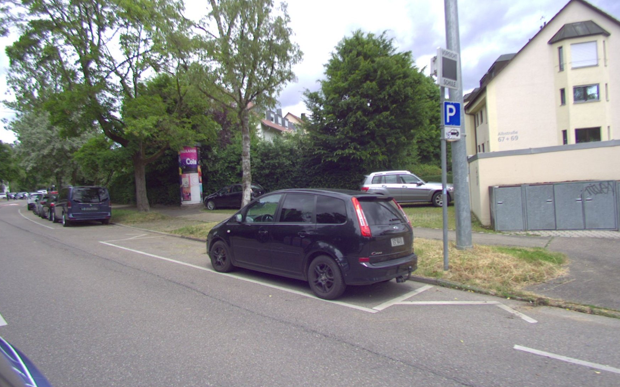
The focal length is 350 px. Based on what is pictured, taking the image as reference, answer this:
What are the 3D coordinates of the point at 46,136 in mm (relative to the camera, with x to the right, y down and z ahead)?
(-21260, -4495, 27778)

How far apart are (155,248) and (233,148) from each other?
1561 cm

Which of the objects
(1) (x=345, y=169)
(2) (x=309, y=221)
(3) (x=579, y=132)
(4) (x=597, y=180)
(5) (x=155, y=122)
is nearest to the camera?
(2) (x=309, y=221)

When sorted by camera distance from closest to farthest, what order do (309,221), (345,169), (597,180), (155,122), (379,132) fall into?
1. (309,221)
2. (597,180)
3. (155,122)
4. (379,132)
5. (345,169)

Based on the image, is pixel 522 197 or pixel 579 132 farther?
pixel 579 132

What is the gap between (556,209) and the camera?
31.1 ft

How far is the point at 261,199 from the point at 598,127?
26193 millimetres

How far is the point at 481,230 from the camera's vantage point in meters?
10.3

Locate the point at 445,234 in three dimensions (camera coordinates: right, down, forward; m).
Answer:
(2.34, 0.69, 6.18)

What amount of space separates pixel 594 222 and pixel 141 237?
46.6 feet

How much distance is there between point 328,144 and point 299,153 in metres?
2.90

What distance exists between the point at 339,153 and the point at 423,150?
105ft

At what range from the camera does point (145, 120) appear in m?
15.3

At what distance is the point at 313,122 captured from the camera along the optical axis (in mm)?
23391

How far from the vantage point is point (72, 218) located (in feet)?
51.8

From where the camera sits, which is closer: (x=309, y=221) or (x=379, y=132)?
(x=309, y=221)

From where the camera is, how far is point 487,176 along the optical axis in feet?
35.2

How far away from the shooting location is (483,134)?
1137 inches

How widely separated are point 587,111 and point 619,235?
19046 millimetres

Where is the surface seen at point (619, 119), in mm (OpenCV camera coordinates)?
(19961, -4664, 23236)

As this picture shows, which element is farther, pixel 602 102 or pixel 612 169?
pixel 602 102

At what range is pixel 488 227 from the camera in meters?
10.8

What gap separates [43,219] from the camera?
2197cm
